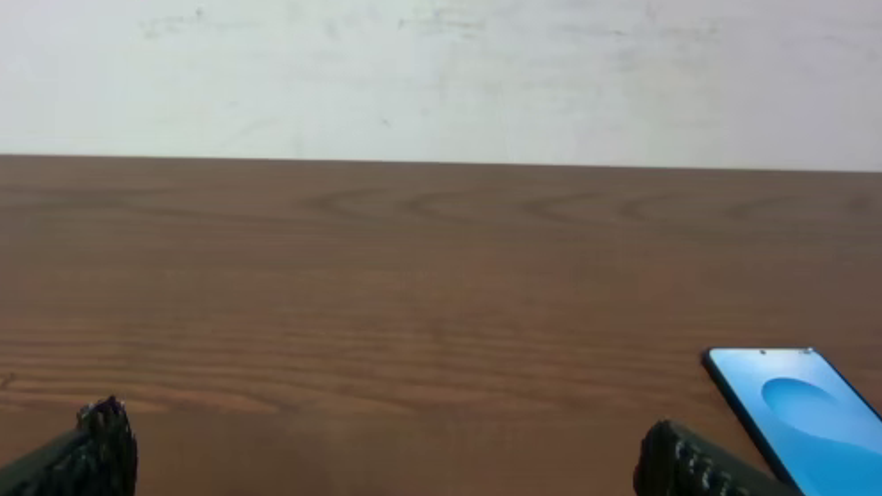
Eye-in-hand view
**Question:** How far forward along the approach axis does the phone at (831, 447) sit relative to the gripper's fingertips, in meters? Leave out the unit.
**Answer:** 0.152

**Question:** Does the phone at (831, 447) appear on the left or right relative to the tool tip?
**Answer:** right

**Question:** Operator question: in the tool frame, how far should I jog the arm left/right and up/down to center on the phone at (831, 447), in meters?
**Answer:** right 0.232, down 0.150

